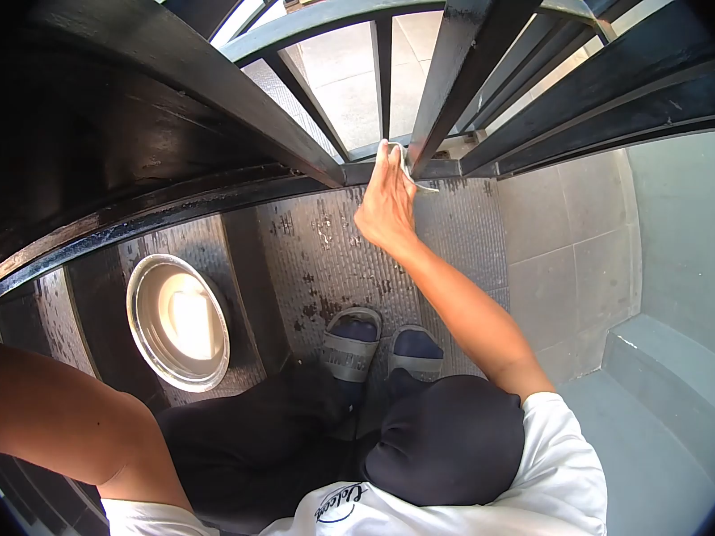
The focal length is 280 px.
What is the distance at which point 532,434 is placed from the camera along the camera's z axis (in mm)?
182

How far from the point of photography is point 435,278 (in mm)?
345

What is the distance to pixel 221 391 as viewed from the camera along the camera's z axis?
1.508 ft

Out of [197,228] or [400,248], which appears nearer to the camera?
[400,248]

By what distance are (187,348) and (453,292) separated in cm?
42.8

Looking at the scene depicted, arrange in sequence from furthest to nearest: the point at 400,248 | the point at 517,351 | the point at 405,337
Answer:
the point at 405,337 → the point at 400,248 → the point at 517,351

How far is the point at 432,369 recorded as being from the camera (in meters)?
0.535

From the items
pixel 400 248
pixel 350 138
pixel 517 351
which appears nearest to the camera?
pixel 517 351

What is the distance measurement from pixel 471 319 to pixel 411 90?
0.852 meters

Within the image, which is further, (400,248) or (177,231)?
(177,231)

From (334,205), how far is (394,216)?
20.4 cm

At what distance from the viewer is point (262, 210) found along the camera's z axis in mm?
562

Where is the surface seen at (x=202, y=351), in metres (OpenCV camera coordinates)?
(-0.252, 0.134, 0.382)

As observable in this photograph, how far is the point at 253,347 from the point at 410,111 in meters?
0.855

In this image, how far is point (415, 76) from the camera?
798 mm

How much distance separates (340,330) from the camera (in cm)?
55.0

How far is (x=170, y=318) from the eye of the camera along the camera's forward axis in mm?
394

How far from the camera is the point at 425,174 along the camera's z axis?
0.471 metres

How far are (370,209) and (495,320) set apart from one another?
0.739ft

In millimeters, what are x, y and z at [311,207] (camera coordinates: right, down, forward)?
(-94, -124, 554)

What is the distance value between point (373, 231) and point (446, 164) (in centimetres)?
23.7

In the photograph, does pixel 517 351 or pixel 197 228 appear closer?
pixel 517 351

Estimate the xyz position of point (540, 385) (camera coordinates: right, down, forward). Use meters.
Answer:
(0.206, 0.131, 0.238)
